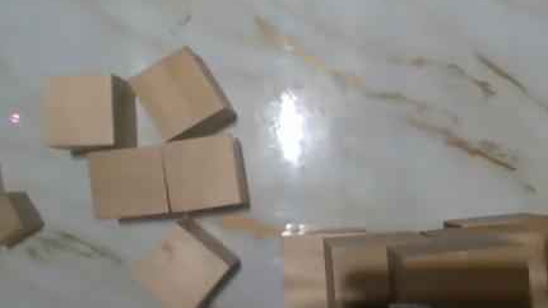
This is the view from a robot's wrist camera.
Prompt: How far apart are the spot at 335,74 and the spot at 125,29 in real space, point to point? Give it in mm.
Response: Approximately 165 mm.

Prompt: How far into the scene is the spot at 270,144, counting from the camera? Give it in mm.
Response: Approximately 446 mm.

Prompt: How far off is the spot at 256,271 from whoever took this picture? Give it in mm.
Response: Approximately 442 mm.

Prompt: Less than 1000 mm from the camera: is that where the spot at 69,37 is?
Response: Yes.

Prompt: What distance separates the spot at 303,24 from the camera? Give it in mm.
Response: Approximately 449 mm.

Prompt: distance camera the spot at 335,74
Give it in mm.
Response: Approximately 445 mm.

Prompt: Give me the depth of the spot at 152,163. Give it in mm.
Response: Approximately 401 mm.

